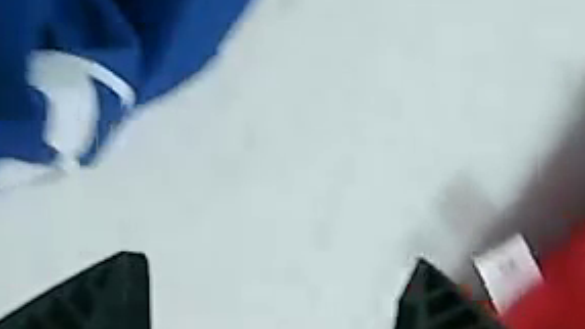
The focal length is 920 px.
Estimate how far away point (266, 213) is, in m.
0.246
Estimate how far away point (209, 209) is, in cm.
24.3
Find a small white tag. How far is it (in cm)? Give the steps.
Location: (508, 266)
Endpoints: (486, 285), (535, 260)
Size in the image = √((535 − 486)² + (285 − 260)²) = 55 px
Actual size ≈ 1.4 cm
Depth = focal length × actual size ÷ size in the image = 920 × 1.4 ÷ 55 = 23.4 cm
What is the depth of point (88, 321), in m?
0.118
